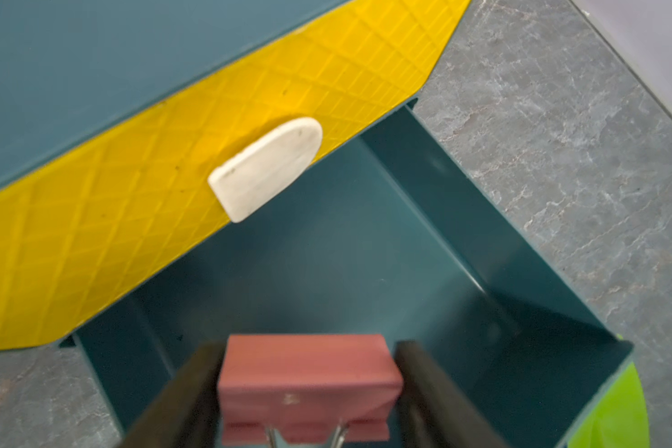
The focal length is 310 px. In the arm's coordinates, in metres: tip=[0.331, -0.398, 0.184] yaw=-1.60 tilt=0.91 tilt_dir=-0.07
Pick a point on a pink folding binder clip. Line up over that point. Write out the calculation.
Pink folding binder clip: pixel (307, 387)
Spot straight below the gripper: (302, 356)
Error right in the picture ≈ 0.000 m
Error up in the picture ≈ -0.005 m
Picture right, in the arm's axes = (cos(yaw), sin(yaw)) = (cos(-1.60), sin(-1.60)) = (-0.029, -1.000)
Picture up, in the arm's axes = (-sin(yaw), cos(yaw)) = (1.000, -0.029)
Move = error right * picture right + error up * picture up = 0.000 * (-0.029, -1.000) + (-0.005) * (1.000, -0.029) = (-0.005, 0.000) m
Target = tip + move = (0.331, -0.398) + (-0.005, 0.000) = (0.326, -0.398) m
Distance to move = sqrt((-0.005)^2 + 0.000^2) = 0.005 m
Lined up to begin with (within 0.02 m)? 0.005 < 0.02, so yes
